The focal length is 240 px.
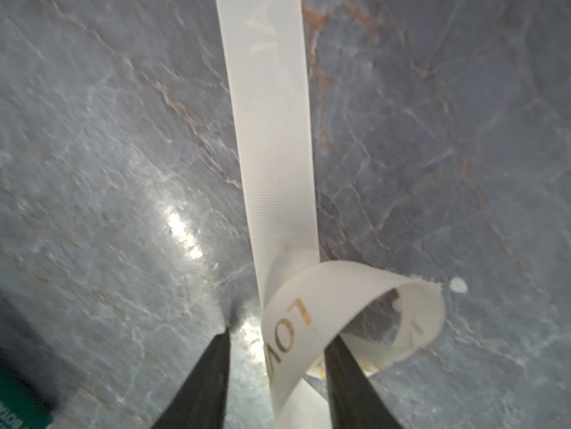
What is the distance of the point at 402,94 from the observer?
0.265ft

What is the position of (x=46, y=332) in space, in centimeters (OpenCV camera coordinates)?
(-10.6, 4.9, 10.1)

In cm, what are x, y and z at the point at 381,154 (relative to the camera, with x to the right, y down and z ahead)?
(3.3, -1.9, 8.6)

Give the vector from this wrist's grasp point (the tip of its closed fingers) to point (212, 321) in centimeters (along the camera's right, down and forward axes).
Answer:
(-2.5, -0.7, 0.8)

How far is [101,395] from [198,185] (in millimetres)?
110

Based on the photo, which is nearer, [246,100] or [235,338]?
[246,100]

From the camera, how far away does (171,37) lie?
73 mm

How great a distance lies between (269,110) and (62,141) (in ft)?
0.244

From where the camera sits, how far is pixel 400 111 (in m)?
0.082

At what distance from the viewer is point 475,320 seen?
10.5 cm

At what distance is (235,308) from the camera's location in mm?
101

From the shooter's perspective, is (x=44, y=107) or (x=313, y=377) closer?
(x=44, y=107)

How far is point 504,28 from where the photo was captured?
77mm

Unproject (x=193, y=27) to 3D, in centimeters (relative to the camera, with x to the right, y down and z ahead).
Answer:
(-2.9, -5.5, 7.3)

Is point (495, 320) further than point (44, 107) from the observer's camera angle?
Yes

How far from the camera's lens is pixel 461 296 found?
0.335 feet

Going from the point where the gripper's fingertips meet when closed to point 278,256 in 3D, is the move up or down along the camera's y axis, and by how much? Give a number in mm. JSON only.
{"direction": "up", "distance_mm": 35}

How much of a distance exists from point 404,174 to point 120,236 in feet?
0.357

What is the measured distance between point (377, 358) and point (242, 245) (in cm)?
7.2

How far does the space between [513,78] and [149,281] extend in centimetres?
14.5

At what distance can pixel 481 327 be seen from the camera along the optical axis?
0.349ft

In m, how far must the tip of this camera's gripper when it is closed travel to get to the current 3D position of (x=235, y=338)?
0.019

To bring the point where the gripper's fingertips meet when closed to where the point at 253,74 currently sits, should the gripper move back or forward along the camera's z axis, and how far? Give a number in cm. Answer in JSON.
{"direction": "back", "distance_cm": 1.7}

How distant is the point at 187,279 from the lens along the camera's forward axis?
0.316ft

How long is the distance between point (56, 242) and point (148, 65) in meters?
0.074
